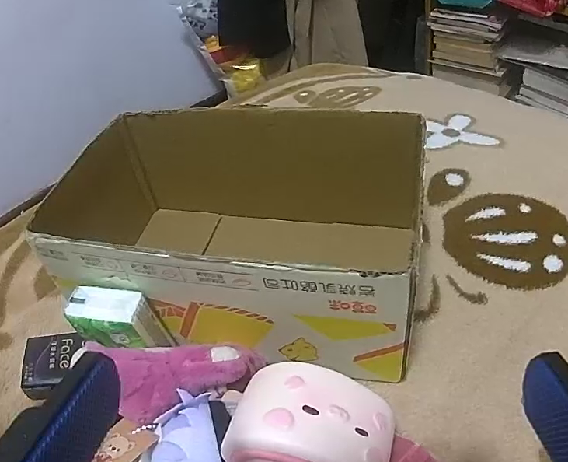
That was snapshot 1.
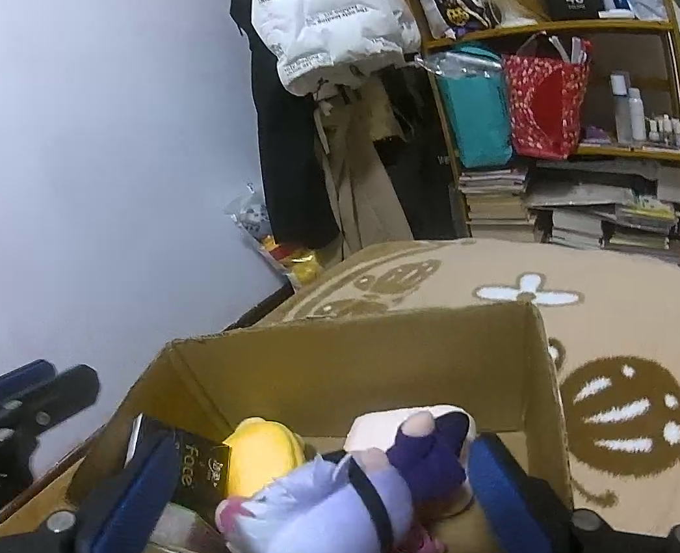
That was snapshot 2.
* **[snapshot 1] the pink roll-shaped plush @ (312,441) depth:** 19.4 centimeters
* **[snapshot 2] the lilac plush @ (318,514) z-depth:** 11.3 centimeters
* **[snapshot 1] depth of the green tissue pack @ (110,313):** 27.5 centimeters
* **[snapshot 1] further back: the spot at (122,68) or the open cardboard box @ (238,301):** The spot at (122,68)
